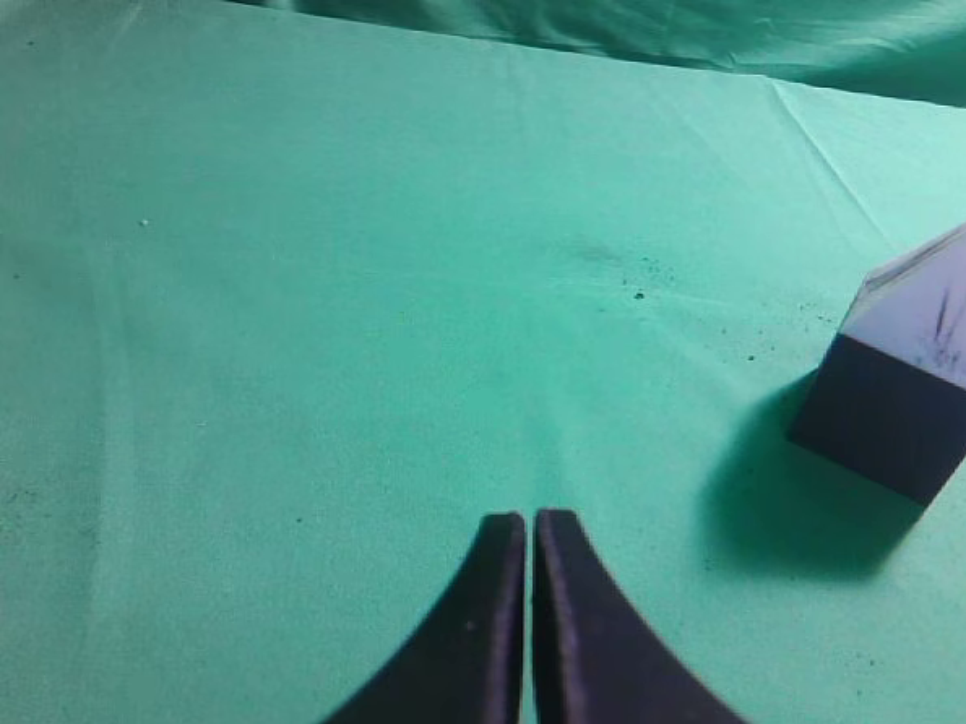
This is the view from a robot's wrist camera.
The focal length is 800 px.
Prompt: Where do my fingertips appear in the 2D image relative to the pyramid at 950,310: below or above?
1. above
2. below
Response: 2

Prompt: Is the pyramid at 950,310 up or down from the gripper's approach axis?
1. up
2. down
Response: 2

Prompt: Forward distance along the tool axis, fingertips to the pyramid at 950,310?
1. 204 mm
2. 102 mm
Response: 1

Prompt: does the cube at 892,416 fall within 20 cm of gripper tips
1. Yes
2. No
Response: 2

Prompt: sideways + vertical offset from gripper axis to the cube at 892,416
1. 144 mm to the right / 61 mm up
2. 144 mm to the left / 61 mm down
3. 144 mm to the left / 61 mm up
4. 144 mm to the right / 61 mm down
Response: 4

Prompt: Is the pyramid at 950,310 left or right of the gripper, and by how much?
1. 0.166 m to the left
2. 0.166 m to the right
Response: 2

